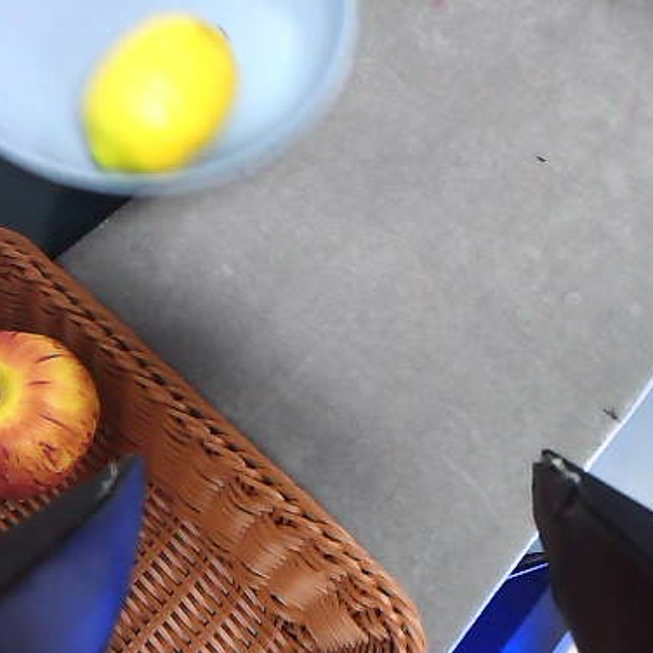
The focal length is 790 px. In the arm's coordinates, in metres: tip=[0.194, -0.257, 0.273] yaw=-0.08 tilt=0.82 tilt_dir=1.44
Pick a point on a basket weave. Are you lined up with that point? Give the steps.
Basket weave: pixel (264, 624)
Going straight down, the gripper lands at: (313, 626)
Gap right in the picture ≈ -0.022 m
Gap up in the picture ≈ 0.002 m
Picture right, in the arm's axes = (cos(yaw), sin(yaw)) = (cos(-0.08), sin(-0.08)) = (0.997, -0.080)
Picture up, in the arm's axes = (-sin(yaw), cos(yaw)) = (0.080, 0.997)
Move = gap right × picture right + gap up × picture up = -0.022 × (0.997, -0.080) + 0.002 × (0.080, 0.997) = (-0.022, 0.004) m
Goal = tip + move = (0.194, -0.257) + (-0.022, 0.004) = (0.172, -0.253) m
Distance to move = √((-0.022)² + 0.004²) = 0.022 m
Lined up (within 0.02 m)? 0.022 ≥ 0.02, so no
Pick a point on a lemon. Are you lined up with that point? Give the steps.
Lemon: pixel (160, 92)
Going straight down, the gripper lands at: (313, 626)
Gap right in the picture ≈ -0.079 m
Gap up in the picture ≈ 0.240 m
Picture right, in the arm's axes = (cos(yaw), sin(yaw)) = (cos(-0.08), sin(-0.08)) = (0.997, -0.080)
Picture up, in the arm's axes = (-sin(yaw), cos(yaw)) = (0.080, 0.997)
Move = gap right × picture right + gap up × picture up = -0.079 × (0.997, -0.080) + 0.240 × (0.080, 0.997) = (-0.060, 0.246) m
Goal = tip + move = (0.194, -0.257) + (-0.060, 0.246) = (0.134, -0.011) m
Distance to move = √((-0.060)² + 0.246²) = 0.253 m
Lined up (within 0.02 m)? 0.253 ≥ 0.02, so no
